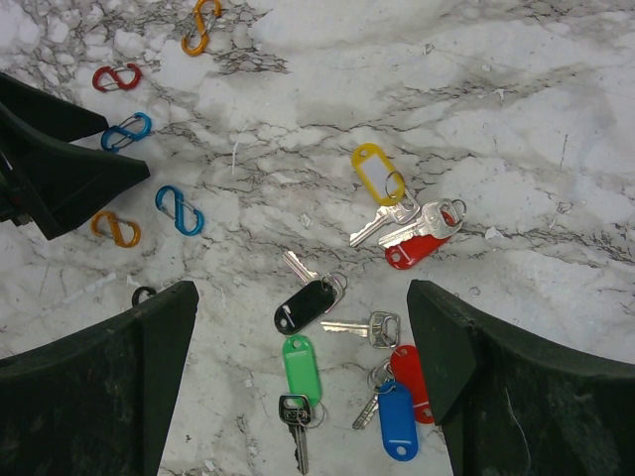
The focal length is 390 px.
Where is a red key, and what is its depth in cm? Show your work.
Location: (404, 359)
Opposite edges: (400, 345), (419, 421)
Apparent span = sqrt((419 - 400)**2 + (421 - 345)**2) = 78 px
True span ~ 4.7 cm
Depth = focal length * true span / apparent span = 390 * 4.7 / 78 = 23.5 cm
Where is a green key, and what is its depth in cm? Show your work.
Location: (299, 354)
Opposite edges: (294, 336), (307, 397)
Apparent span = sqrt((307 - 294)**2 + (397 - 336)**2) = 62 px
True span ~ 4.1 cm
Depth = focal length * true span / apparent span = 390 * 4.1 / 62 = 25.8 cm
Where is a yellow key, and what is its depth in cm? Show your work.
Location: (373, 168)
Opposite edges: (364, 184), (392, 164)
Apparent span = sqrt((392 - 364)**2 + (184 - 164)**2) = 34 px
True span ~ 2.3 cm
Depth = focal length * true span / apparent span = 390 * 2.3 / 34 = 26.4 cm
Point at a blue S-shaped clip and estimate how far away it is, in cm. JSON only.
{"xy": [182, 203], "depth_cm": 30.7}
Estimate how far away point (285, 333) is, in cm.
27.1
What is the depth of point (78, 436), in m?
0.074
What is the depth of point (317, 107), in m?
0.286
